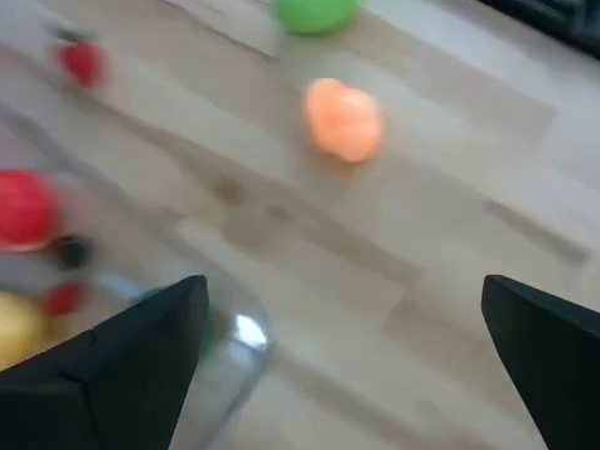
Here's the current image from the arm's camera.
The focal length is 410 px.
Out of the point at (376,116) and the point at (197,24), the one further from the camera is the point at (197,24).
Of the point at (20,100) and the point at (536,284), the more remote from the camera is the point at (20,100).
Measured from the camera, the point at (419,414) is 28.5 cm away.
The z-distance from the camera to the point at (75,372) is 6.1 cm.
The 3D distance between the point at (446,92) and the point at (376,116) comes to 7.6 cm.
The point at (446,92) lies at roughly 31.7 cm from the camera.
